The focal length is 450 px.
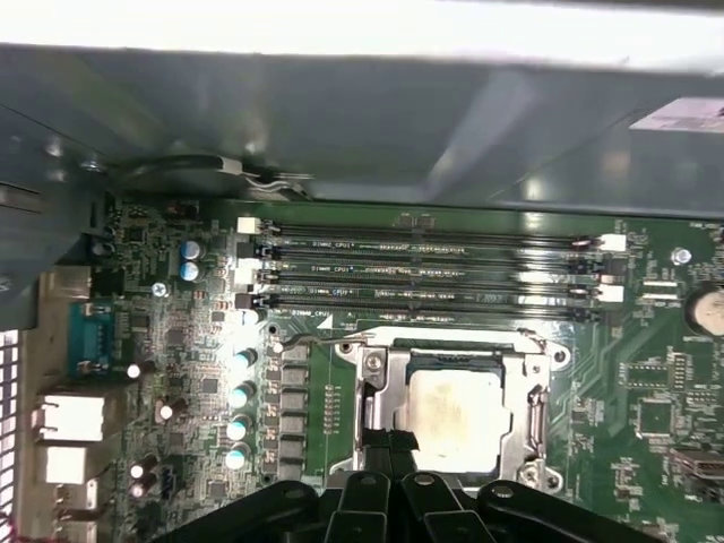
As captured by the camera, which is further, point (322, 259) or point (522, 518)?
point (322, 259)

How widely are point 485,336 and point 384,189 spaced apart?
7.9 centimetres

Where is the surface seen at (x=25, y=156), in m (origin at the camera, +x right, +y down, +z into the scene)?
(-0.091, -0.033, 0.121)

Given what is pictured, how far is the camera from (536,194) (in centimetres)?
16.6

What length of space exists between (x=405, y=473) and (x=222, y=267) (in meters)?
0.120

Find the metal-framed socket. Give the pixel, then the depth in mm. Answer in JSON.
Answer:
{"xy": [373, 397], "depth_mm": 193}

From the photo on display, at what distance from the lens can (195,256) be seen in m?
0.190

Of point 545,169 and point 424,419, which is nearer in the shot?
point 545,169

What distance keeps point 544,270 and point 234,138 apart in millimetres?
141

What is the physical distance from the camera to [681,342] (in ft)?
0.656

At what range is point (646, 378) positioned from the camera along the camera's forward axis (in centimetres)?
20.0

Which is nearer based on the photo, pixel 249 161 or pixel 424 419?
pixel 249 161

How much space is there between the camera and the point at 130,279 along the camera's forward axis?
0.199 m

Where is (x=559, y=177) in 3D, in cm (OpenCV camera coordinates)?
(6.2, -3.2, 14.0)

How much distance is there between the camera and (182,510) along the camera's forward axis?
19.9 centimetres

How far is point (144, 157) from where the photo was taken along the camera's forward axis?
13.9 cm

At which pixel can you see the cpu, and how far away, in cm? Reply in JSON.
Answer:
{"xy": [455, 412], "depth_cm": 19.1}

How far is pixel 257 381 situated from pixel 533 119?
155 millimetres

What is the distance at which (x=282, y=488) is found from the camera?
114 millimetres
